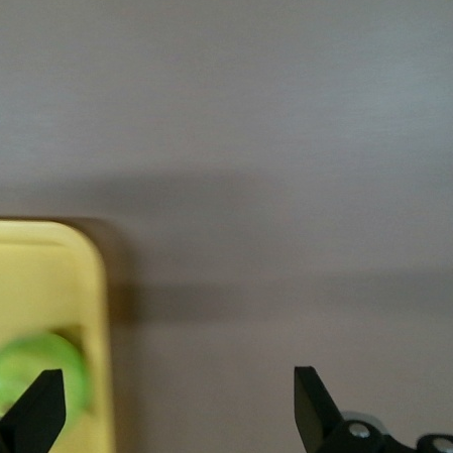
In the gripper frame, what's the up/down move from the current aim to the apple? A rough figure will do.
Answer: 0.05 metres down
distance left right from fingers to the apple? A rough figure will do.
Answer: 0.13 metres to the left
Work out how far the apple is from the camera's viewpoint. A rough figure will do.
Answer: approximately 0.27 metres
